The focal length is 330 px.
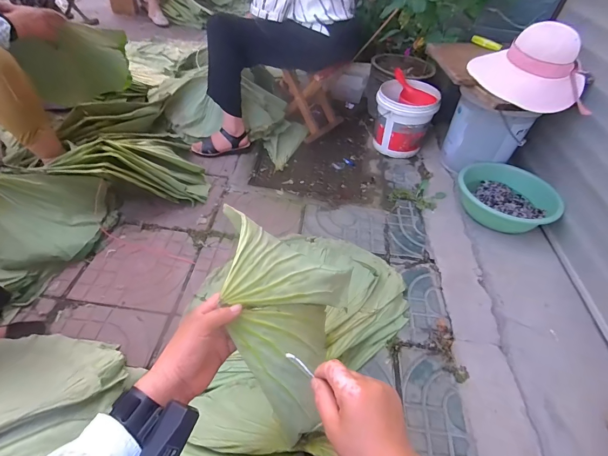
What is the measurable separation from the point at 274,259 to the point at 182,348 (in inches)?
7.02

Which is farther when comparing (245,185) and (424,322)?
(245,185)

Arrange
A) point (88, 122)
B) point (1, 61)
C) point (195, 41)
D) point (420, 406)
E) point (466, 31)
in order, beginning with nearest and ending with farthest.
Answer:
point (420, 406), point (1, 61), point (88, 122), point (466, 31), point (195, 41)

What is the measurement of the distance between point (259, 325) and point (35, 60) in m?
1.325

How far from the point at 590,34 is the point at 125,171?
1692mm

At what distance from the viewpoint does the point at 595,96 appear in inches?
47.32

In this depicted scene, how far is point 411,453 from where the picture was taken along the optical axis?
12.43 inches

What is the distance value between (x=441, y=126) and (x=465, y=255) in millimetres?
743

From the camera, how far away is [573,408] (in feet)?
2.545

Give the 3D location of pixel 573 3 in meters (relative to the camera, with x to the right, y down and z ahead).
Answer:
(0.998, -0.831, 1.222)

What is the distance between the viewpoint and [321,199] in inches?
50.98

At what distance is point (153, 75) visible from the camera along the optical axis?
5.509ft

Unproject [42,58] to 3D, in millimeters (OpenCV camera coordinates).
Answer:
(-912, -591, 1152)

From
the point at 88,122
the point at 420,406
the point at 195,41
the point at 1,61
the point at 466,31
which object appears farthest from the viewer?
the point at 195,41

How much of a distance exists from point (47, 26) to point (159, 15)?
1.565 meters

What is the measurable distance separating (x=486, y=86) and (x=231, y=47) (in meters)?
0.930

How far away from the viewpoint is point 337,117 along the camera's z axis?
1.770 metres

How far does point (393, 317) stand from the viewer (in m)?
0.937

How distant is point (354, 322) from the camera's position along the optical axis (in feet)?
2.932

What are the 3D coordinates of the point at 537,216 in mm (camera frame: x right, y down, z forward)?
(812, -38, 1146)

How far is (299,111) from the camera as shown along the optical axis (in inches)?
60.37

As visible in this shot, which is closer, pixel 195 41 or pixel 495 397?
pixel 495 397

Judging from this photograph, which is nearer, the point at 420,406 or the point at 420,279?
the point at 420,406
